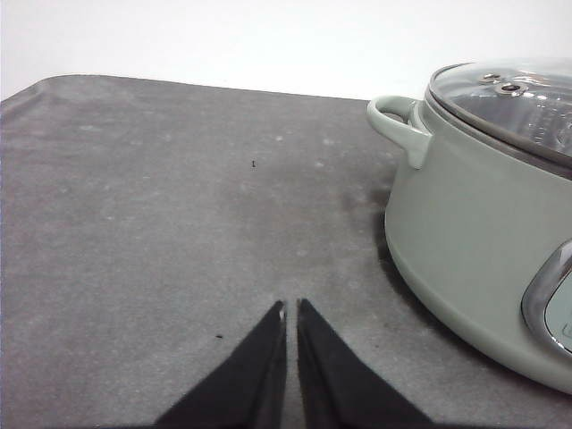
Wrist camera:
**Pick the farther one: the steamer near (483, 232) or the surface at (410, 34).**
the surface at (410, 34)

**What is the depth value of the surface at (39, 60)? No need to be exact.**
0.68m

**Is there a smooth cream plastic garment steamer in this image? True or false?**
false

